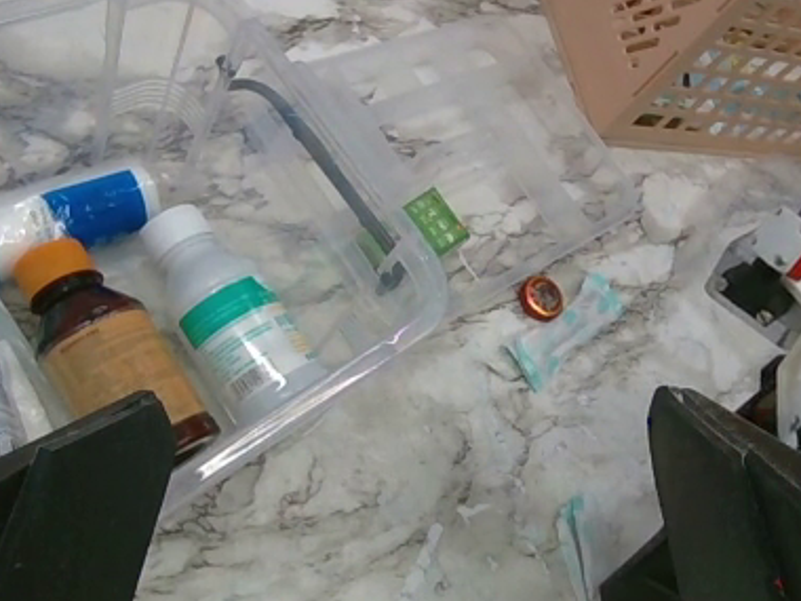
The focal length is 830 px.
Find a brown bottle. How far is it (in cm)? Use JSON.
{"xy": [100, 344], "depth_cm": 30.5}
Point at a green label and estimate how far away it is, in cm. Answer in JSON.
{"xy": [241, 298], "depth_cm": 33.6}
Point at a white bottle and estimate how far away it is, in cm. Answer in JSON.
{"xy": [256, 355], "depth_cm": 33.1}
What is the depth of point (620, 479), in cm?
44.2
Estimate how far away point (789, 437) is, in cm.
29.5
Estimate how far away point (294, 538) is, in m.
0.352
